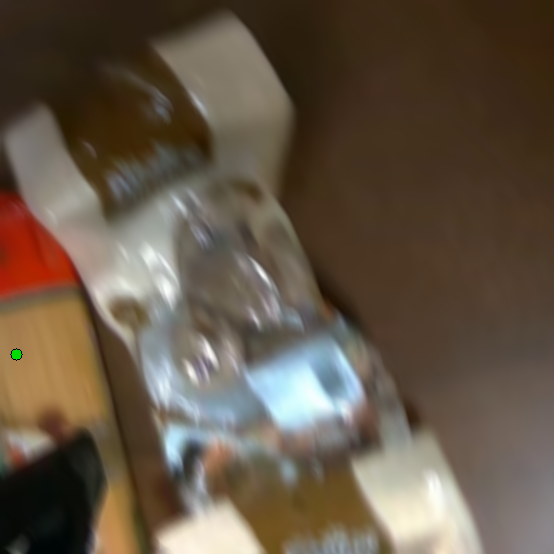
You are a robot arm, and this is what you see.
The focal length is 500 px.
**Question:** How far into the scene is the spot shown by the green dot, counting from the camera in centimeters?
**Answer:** approximately 26.4 cm

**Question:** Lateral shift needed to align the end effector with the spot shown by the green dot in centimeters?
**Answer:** left 17.9 cm

